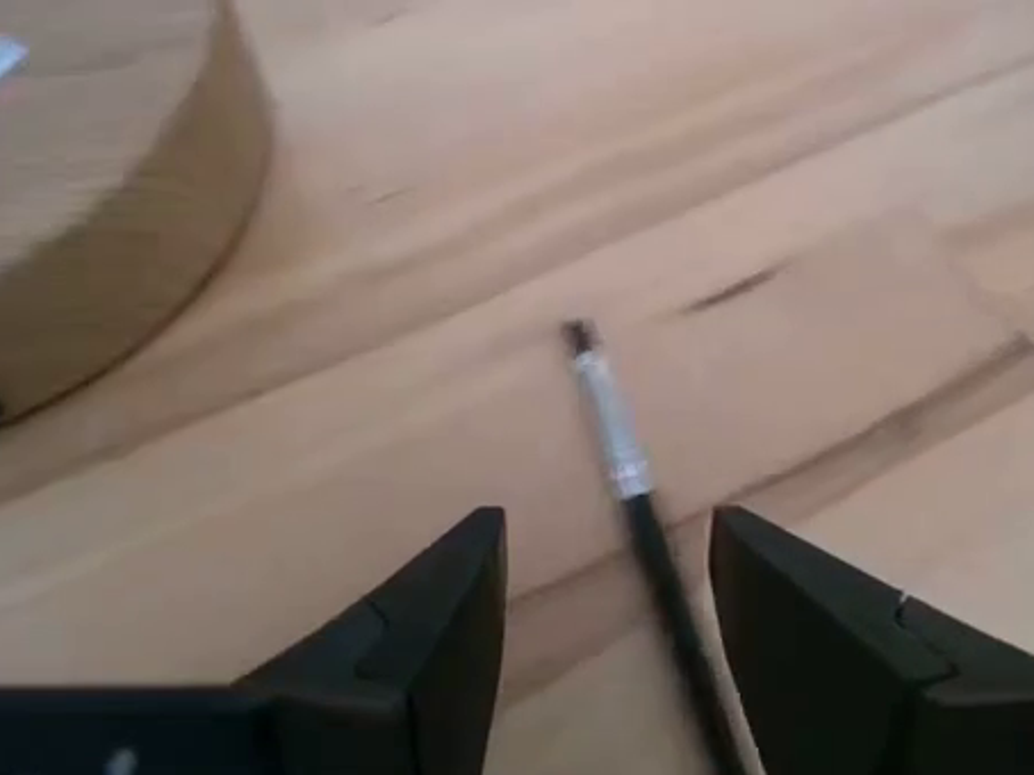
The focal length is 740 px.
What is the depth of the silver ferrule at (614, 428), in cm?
15.0
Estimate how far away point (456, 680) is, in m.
0.073
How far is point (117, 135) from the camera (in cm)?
12.5
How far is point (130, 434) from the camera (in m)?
0.134
